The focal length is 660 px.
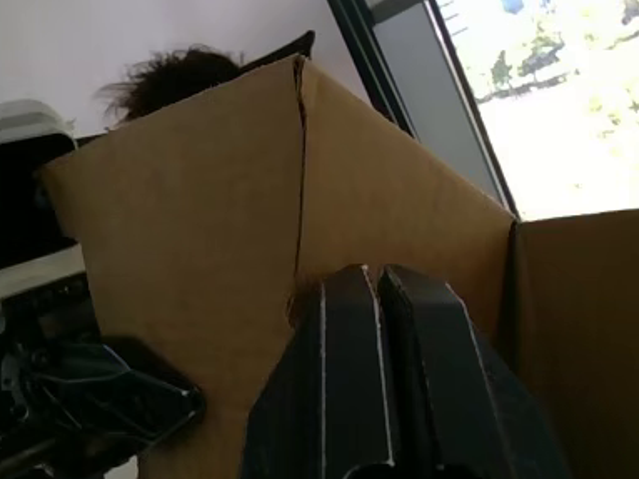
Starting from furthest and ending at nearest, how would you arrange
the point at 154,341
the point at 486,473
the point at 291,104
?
the point at 154,341 > the point at 291,104 > the point at 486,473

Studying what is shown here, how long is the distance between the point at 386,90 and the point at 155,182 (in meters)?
0.80

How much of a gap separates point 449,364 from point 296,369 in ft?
0.06

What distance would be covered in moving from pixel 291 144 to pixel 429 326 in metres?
0.04

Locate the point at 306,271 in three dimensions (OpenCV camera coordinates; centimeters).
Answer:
(-0.2, 0.5, 10.5)

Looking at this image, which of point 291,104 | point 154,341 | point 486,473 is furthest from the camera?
point 154,341

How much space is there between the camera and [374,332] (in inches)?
2.98

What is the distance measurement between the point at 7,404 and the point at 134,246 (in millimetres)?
78

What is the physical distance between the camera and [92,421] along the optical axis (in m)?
0.17

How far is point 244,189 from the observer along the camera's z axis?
0.363 ft

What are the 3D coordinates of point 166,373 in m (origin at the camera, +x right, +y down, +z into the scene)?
(-0.035, 0.031, 0.150)

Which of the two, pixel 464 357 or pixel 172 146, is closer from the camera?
pixel 464 357

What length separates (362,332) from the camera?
2.97 inches

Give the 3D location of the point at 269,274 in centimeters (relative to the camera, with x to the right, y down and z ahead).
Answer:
(-0.8, 0.6, 10.9)

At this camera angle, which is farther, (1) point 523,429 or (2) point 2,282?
(2) point 2,282

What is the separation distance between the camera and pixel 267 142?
0.342ft

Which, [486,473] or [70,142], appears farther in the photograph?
[70,142]

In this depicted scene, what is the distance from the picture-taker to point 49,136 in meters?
0.20

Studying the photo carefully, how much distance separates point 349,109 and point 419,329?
0.05 meters

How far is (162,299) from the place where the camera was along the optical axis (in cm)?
14.8

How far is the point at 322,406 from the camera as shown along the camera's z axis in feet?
0.22

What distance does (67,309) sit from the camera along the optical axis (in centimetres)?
19.7

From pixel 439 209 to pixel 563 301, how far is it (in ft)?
0.10
